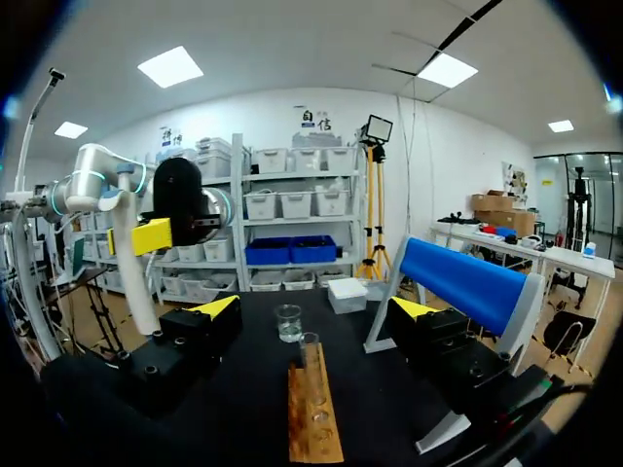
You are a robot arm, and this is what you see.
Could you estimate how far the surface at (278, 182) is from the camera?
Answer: 2.21 metres
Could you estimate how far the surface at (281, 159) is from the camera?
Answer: 1.79 metres
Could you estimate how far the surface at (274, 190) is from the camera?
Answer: 2.23 metres
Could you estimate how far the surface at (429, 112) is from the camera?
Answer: 2.41 metres
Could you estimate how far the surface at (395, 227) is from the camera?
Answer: 2.53 metres
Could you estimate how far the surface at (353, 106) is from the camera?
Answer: 2.31 metres
